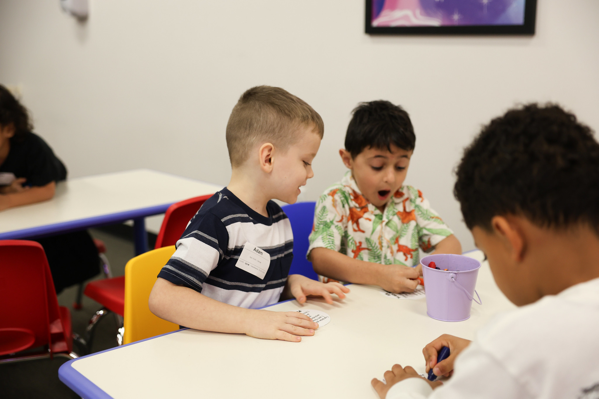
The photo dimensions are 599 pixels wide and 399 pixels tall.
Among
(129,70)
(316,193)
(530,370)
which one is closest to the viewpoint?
(530,370)

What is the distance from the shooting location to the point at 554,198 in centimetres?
63

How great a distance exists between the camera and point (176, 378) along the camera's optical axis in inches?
35.9

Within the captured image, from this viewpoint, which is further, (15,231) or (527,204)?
(15,231)

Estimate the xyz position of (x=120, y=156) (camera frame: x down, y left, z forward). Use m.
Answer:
(-0.38, 1.57, 4.40)

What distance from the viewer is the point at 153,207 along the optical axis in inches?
90.6

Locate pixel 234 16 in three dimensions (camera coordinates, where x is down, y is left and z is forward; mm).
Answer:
(-1193, 424, 3260)

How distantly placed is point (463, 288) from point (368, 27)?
72.4 inches

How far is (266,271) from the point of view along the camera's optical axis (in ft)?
4.32

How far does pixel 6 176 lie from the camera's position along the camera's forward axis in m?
2.38

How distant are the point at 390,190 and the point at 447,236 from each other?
0.82 ft

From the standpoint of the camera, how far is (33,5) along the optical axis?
479 cm

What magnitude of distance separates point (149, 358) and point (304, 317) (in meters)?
0.34

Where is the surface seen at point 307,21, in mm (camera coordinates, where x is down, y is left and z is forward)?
(-1032, -48, 2904)

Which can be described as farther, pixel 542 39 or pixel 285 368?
pixel 542 39

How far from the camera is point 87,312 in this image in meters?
3.02

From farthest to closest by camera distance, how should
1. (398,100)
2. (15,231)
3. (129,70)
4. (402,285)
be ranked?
1. (129,70)
2. (398,100)
3. (15,231)
4. (402,285)

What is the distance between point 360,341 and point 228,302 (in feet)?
1.24

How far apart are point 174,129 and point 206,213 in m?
2.80

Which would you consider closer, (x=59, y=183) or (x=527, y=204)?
(x=527, y=204)

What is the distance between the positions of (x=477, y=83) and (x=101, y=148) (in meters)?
3.48

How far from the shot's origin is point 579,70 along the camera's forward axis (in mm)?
2070

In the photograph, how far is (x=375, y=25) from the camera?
8.55 ft
